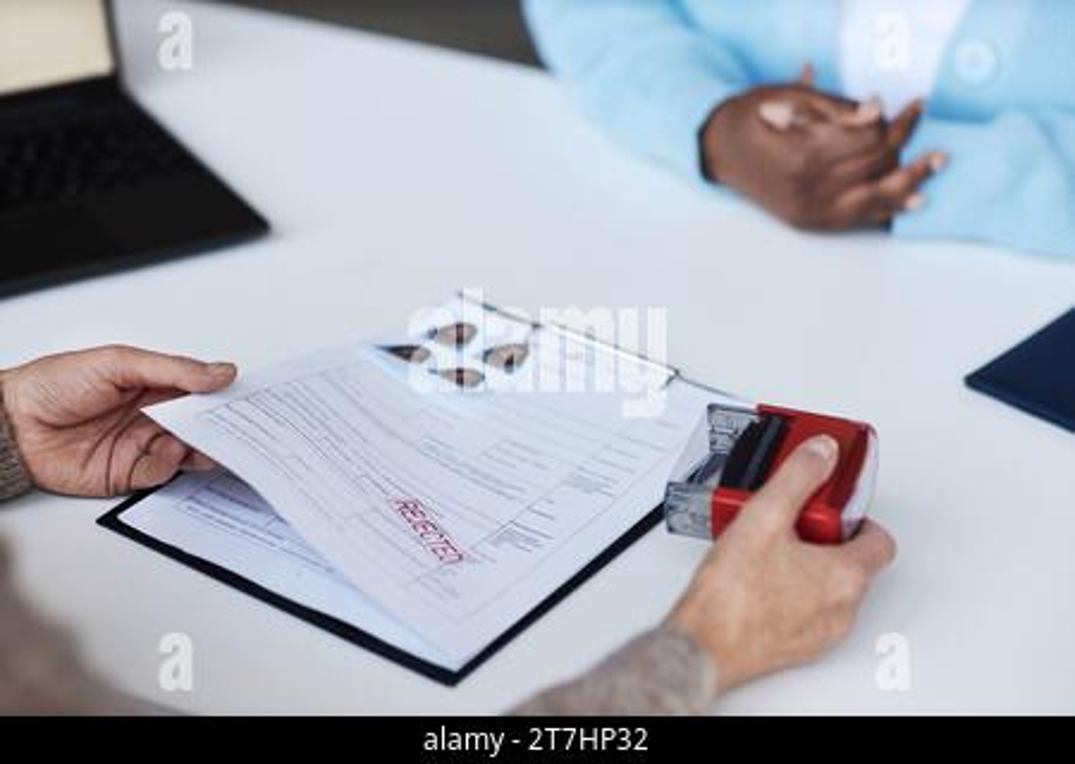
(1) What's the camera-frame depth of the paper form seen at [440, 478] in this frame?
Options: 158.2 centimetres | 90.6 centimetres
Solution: 90.6 centimetres
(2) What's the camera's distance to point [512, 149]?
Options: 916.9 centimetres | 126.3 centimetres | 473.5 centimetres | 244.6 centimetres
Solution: 126.3 centimetres
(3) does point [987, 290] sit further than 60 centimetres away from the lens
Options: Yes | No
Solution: Yes
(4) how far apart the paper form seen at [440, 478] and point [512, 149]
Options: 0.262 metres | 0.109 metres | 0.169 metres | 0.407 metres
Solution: 0.407 metres
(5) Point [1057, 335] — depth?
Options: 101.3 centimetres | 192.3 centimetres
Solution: 101.3 centimetres
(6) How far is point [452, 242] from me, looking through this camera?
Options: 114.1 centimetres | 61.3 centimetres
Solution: 114.1 centimetres
